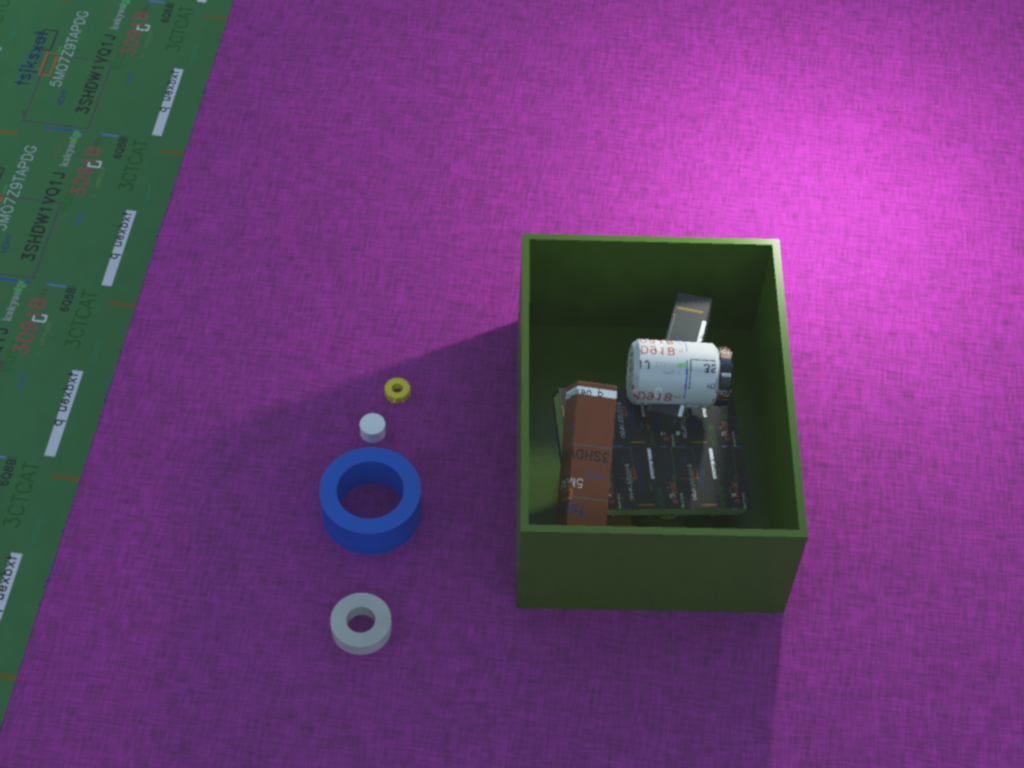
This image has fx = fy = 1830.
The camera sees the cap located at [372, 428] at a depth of 7.1 ft.
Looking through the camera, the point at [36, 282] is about 10.8 ft away.
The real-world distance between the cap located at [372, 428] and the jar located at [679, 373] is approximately 1.2 ft.
